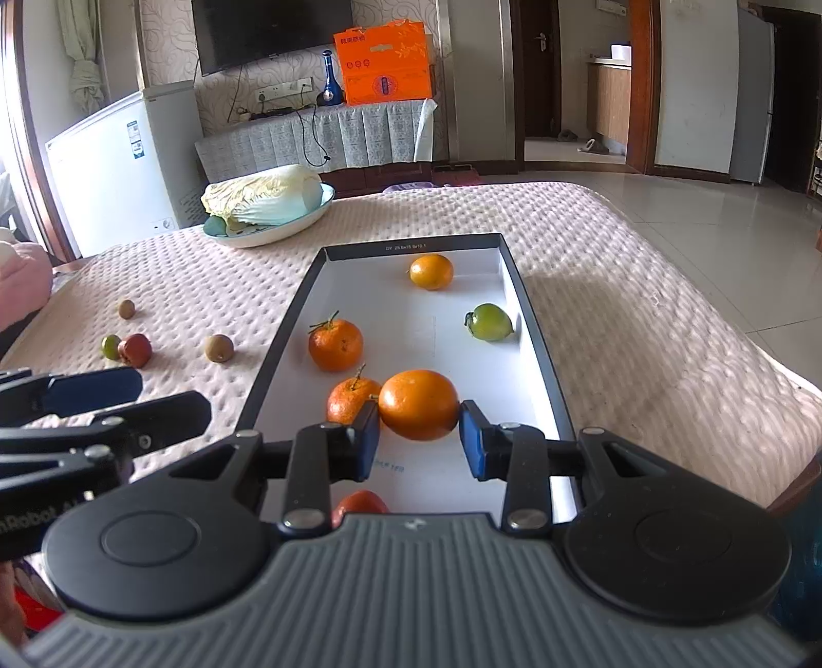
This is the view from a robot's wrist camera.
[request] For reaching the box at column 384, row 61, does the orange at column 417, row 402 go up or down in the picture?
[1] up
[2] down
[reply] [1] up
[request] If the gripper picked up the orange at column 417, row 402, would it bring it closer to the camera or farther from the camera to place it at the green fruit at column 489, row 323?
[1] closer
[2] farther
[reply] [2] farther
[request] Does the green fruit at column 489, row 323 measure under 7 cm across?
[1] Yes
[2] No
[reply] [1] Yes
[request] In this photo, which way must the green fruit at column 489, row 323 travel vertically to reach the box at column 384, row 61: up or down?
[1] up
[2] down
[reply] [1] up
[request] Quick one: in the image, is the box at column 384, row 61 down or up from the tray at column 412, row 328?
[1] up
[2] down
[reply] [1] up
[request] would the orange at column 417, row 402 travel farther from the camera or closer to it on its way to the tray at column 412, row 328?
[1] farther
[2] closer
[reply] [1] farther
